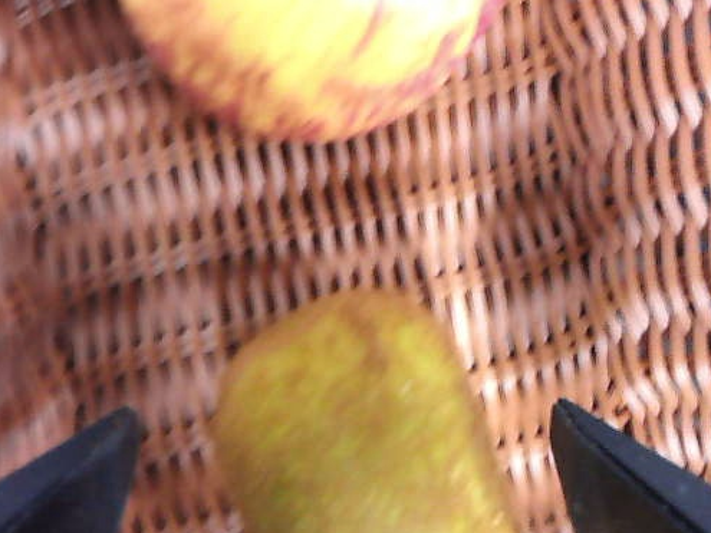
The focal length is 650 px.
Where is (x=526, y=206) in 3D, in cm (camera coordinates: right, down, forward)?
(4.3, -1.5, 16.6)

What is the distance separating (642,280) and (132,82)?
128 millimetres

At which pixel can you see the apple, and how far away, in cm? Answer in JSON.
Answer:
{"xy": [309, 13], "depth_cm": 9.5}

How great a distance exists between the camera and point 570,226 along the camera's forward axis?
166 millimetres

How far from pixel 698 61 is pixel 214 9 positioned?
96 millimetres

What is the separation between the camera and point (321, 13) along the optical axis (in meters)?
0.096

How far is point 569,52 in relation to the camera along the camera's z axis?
15.9 centimetres

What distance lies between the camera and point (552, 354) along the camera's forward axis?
16.6 cm

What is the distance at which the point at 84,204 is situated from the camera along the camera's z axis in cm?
15.3

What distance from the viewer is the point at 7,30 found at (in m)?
0.149

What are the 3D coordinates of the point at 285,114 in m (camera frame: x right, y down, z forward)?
(-0.012, -0.027, 0.113)

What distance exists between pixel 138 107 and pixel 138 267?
0.125ft

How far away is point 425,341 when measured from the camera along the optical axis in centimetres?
12.1

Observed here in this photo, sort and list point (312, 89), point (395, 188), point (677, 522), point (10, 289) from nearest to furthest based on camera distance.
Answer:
point (677, 522) → point (312, 89) → point (10, 289) → point (395, 188)

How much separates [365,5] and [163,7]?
32 mm

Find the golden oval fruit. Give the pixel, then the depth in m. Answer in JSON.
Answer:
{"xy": [365, 459], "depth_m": 0.111}

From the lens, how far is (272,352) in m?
0.120

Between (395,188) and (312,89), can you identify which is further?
(395,188)
